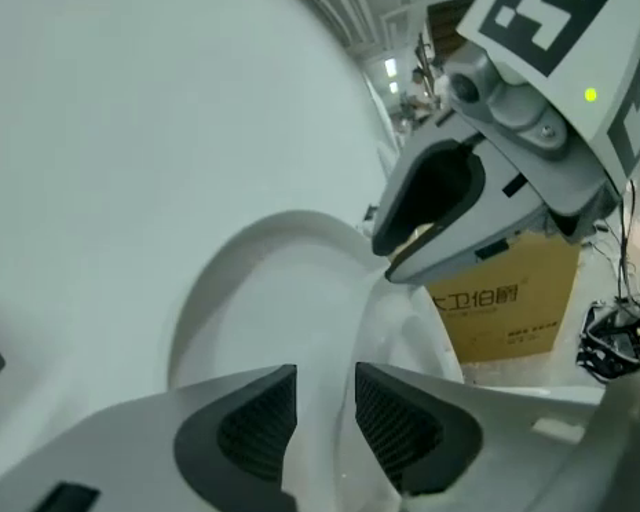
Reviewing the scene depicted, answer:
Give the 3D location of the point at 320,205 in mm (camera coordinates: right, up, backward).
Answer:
(-1, 155, -632)

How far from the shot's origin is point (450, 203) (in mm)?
141

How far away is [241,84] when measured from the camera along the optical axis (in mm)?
414

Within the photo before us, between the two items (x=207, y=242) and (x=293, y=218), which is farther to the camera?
(x=207, y=242)

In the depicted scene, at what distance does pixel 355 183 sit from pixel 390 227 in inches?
37.24

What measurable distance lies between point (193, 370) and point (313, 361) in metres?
0.11

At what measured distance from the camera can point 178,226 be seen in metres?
0.26

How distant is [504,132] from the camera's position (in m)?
0.07

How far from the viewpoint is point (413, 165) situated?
5.08 inches

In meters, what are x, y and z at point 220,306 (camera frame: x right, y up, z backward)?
(-0.071, -0.036, -0.140)

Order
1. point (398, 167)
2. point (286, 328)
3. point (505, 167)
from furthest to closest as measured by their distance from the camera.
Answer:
point (286, 328) > point (398, 167) > point (505, 167)

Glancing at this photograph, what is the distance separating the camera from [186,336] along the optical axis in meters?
0.11

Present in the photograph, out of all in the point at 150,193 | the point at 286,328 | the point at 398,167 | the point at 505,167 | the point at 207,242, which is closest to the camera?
the point at 505,167

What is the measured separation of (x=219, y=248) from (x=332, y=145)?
0.86m

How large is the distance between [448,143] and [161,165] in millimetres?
338

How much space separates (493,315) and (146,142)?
1034 millimetres

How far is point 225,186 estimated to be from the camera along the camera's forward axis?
341 millimetres

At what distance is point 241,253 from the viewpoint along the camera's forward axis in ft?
0.53

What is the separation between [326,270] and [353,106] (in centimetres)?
171.9

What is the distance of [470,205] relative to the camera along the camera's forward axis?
89 mm

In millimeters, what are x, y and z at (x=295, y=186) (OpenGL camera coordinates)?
(-66, 184, -536)

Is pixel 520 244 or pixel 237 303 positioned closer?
pixel 237 303

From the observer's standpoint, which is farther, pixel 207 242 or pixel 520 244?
pixel 520 244
